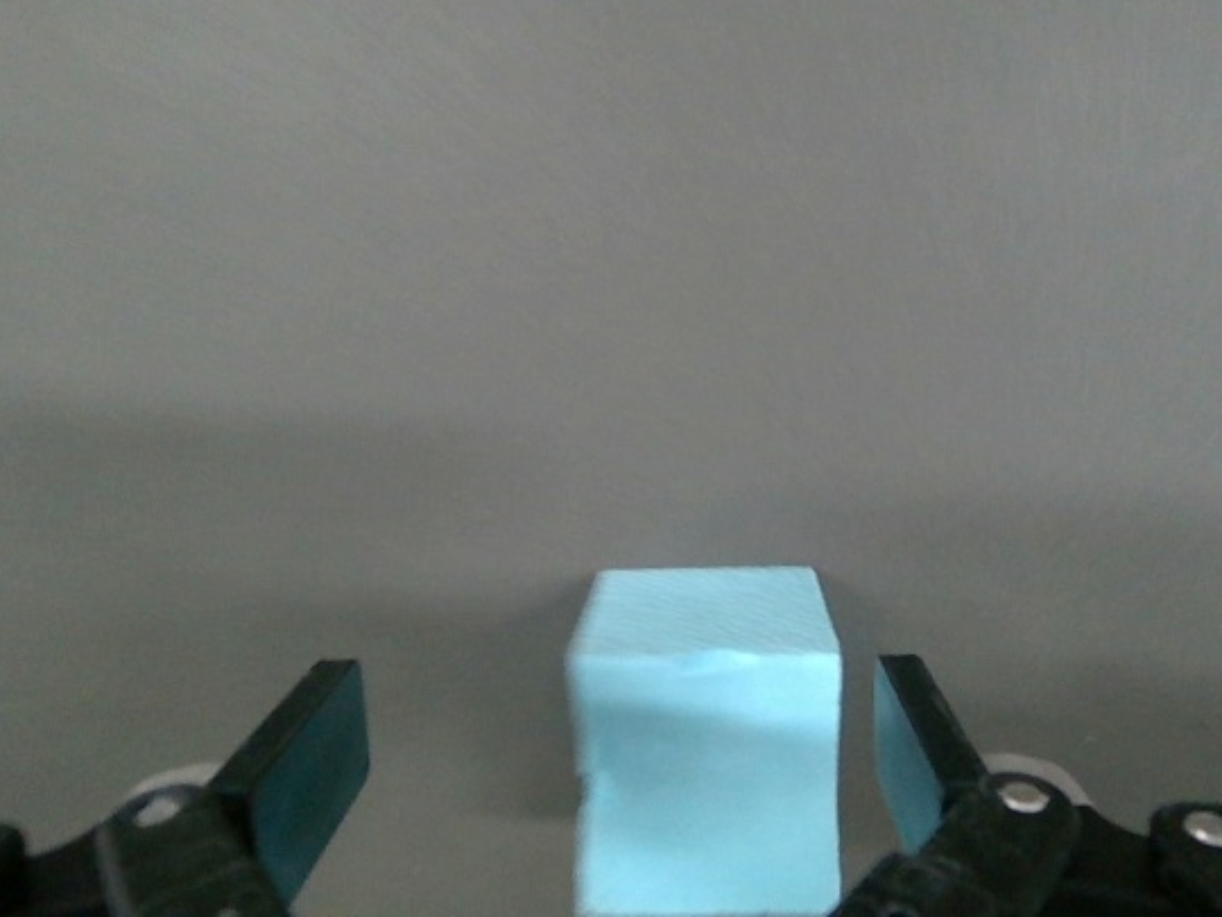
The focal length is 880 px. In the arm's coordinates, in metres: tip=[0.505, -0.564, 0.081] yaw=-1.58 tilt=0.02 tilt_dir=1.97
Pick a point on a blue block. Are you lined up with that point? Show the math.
Blue block: pixel (695, 734)
Where the gripper would land: (639, 629)
Offset right in the image ≈ 0.013 m
Offset up in the image ≈ -0.021 m
Image right, in the arm's axes = (cos(yaw), sin(yaw)) = (cos(-1.58), sin(-1.58)) = (-0.009, -1.000)
Image up, in the arm's axes = (-sin(yaw), cos(yaw)) = (1.000, -0.009)
Move = offset right × image right + offset up × image up = 0.013 × (-0.009, -1.000) + (-0.021) × (1.000, -0.009) = (-0.021, -0.013) m
Target = tip + move = (0.505, -0.564) + (-0.021, -0.013) = (0.484, -0.577) m
Distance to move = √((-0.021)² + (-0.013)²) = 0.025 m
Lined up (within 0.02 m)? 0.025 ≥ 0.02, so no
